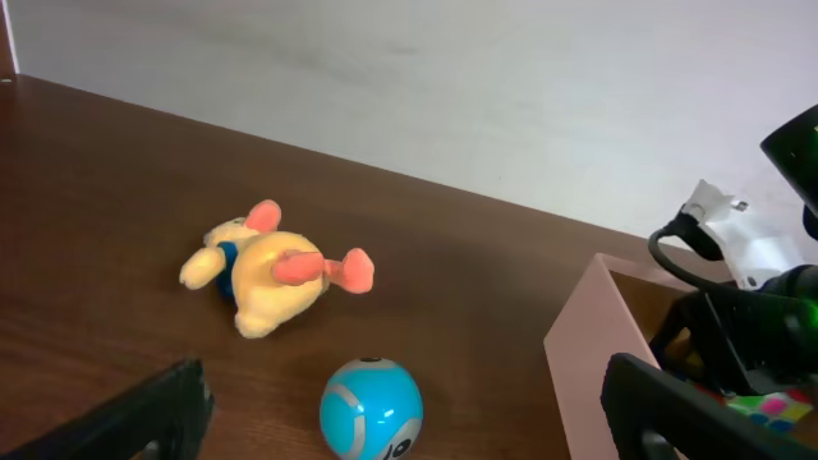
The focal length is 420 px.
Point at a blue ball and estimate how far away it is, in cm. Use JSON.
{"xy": [371, 400], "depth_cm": 21.6}
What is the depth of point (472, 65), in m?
0.539
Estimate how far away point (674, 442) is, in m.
0.072
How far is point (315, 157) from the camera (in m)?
0.583
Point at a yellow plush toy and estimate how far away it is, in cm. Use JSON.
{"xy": [271, 270], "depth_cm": 25.6}
